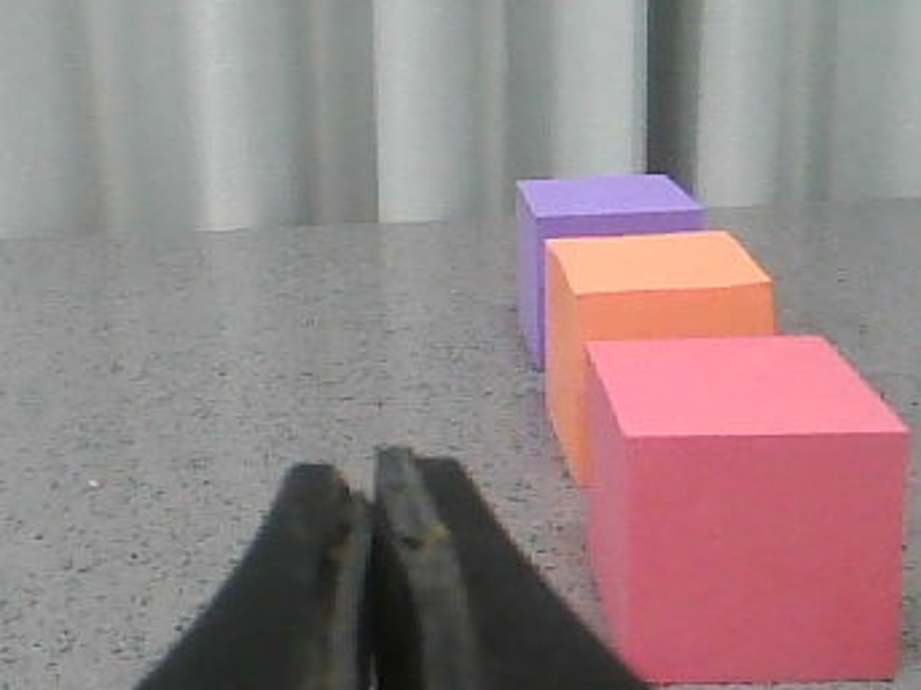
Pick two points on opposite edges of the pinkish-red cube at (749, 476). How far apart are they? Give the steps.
Physical span ≈ 8.2 cm
Endpoints: (749, 336), (749, 680)
Span in the image = 680 − 336 = 344 px
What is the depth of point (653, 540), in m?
0.289
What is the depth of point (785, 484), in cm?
28.4
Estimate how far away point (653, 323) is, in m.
0.383
